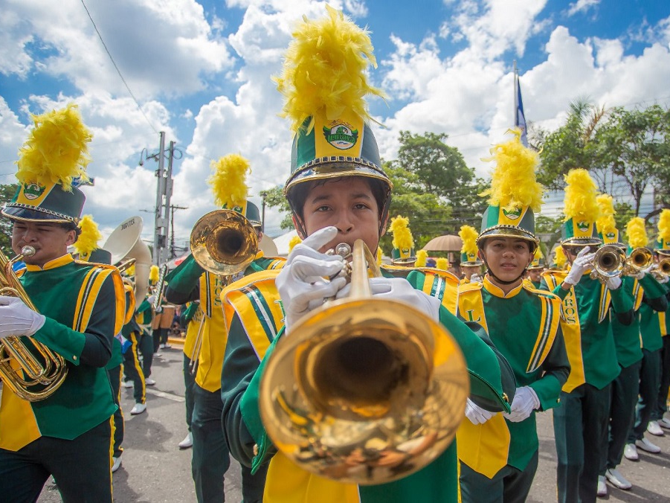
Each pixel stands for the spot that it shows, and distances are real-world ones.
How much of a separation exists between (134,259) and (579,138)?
1958 cm

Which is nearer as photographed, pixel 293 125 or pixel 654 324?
pixel 293 125

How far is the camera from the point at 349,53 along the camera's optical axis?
182 centimetres

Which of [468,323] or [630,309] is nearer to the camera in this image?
[468,323]

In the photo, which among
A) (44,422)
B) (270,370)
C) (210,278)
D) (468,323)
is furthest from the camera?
(210,278)

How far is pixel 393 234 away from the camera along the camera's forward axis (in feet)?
32.4

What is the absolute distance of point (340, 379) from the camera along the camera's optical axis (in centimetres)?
110

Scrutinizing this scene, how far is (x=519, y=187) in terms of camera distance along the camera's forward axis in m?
3.48

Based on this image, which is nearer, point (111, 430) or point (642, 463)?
point (111, 430)

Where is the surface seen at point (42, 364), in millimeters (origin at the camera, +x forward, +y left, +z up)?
(2766, 1829, -705)

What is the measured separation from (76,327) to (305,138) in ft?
6.99

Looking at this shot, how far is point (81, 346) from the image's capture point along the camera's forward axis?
2695 mm

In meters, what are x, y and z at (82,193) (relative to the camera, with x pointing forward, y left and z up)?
(3.37, 1.93, 0.44)

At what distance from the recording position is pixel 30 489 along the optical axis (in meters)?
2.59

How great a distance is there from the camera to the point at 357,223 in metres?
1.70

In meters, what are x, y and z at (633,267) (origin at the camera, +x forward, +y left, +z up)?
(5.03, -3.41, -0.18)

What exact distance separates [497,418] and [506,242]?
1.29 metres

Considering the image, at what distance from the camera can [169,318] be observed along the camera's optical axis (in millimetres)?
13408

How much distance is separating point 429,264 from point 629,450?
19.2ft

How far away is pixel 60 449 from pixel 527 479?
2844 mm

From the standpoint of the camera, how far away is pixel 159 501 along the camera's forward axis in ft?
14.5

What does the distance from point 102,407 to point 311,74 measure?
2.45m

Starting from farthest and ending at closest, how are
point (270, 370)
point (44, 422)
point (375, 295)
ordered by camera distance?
point (44, 422), point (375, 295), point (270, 370)
